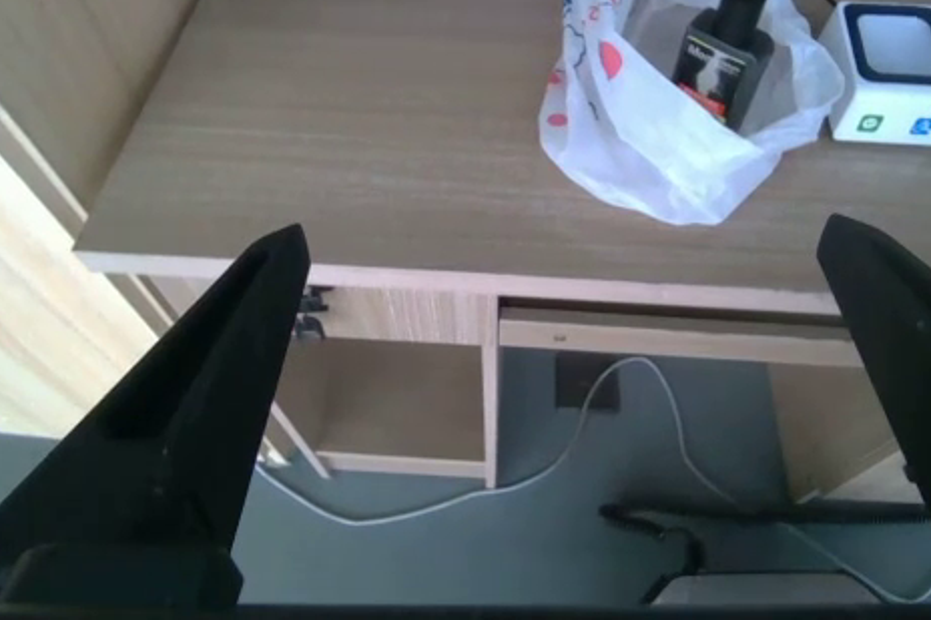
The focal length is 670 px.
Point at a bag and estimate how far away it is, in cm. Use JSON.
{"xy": [663, 119], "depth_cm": 44.9}
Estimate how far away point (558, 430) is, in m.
1.120
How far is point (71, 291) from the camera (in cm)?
61.8
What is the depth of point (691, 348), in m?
0.592
